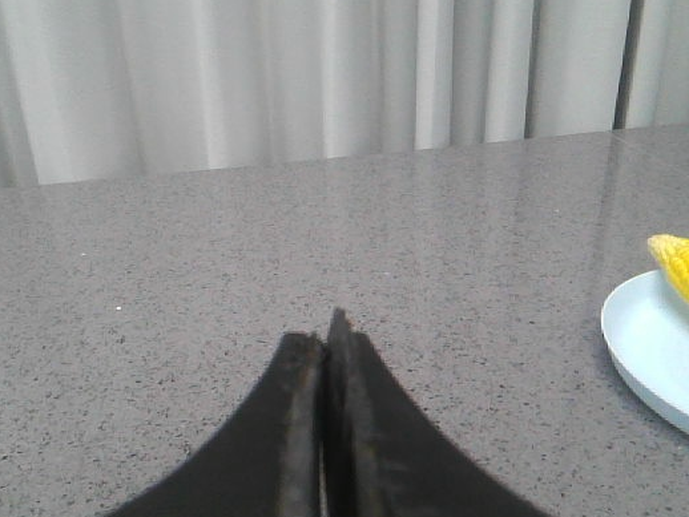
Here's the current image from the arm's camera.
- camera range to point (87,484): 327 millimetres
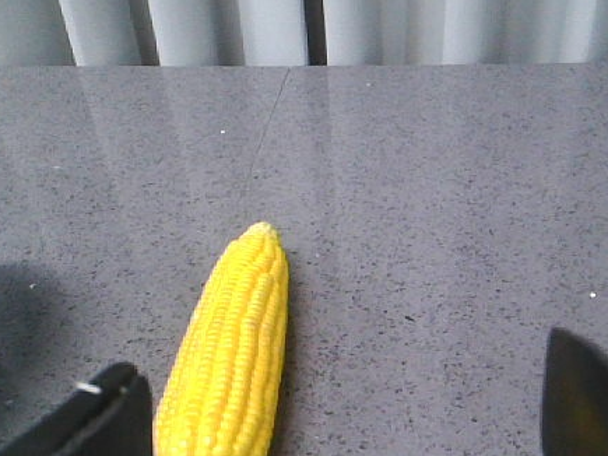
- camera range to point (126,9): 710 millimetres
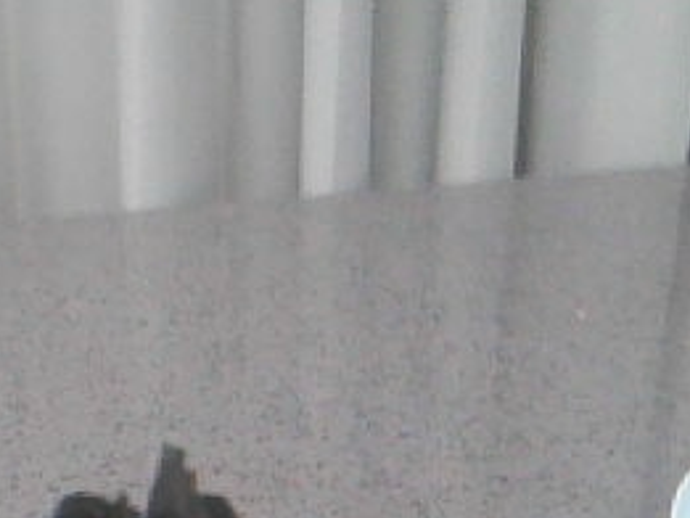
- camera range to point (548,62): 821 millimetres
